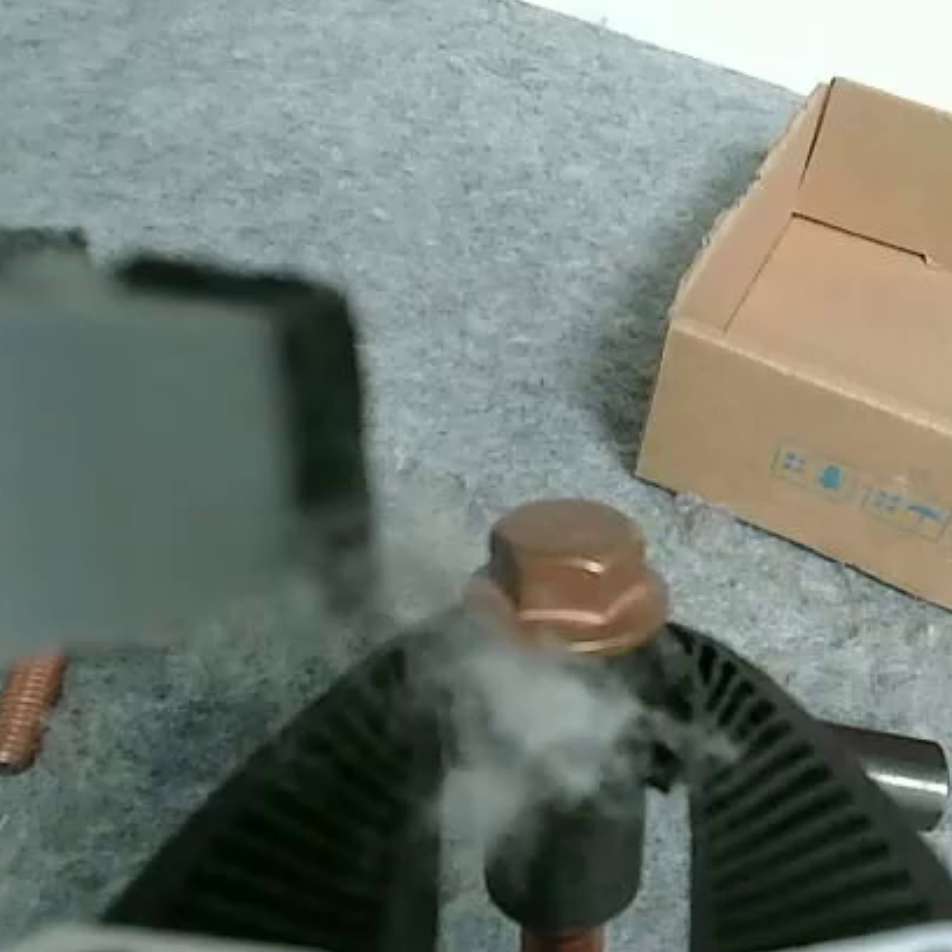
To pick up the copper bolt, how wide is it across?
14 mm
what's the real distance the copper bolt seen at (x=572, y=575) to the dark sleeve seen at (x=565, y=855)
31 mm
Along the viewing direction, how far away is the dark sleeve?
107 mm
